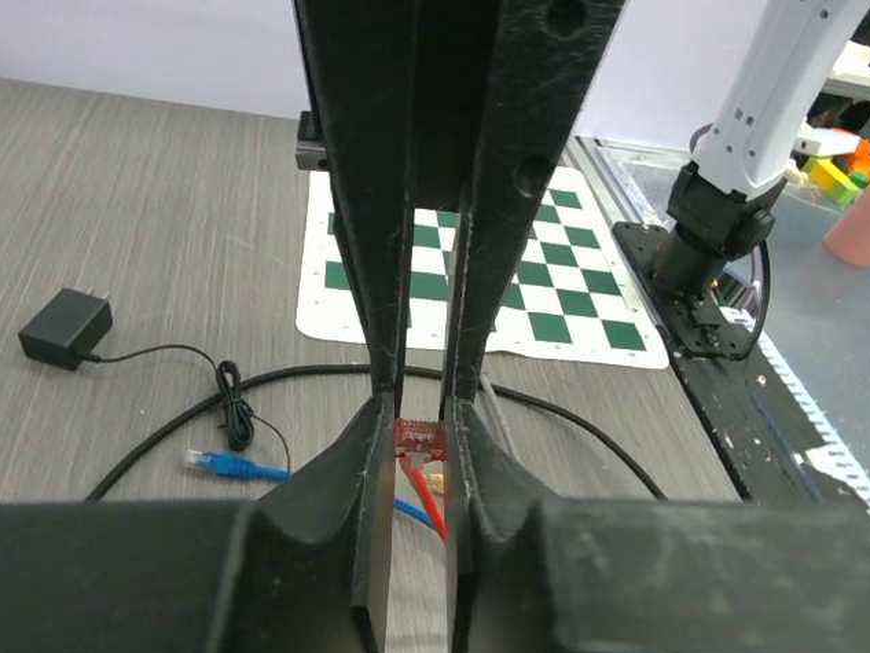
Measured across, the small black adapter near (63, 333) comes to 5.3 cm.
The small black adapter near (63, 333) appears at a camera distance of 38.9 cm.
